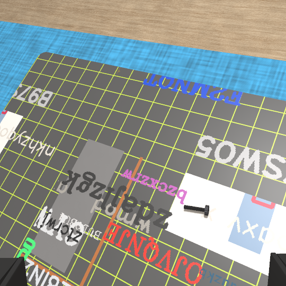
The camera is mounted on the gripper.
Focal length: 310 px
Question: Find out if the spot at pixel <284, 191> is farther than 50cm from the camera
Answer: No

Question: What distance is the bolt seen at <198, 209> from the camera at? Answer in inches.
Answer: 11in

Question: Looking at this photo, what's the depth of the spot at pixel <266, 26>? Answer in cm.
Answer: 110cm

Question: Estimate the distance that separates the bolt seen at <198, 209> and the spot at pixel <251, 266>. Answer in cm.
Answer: 6cm

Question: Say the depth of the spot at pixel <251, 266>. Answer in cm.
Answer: 26cm

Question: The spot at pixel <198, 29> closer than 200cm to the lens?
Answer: Yes

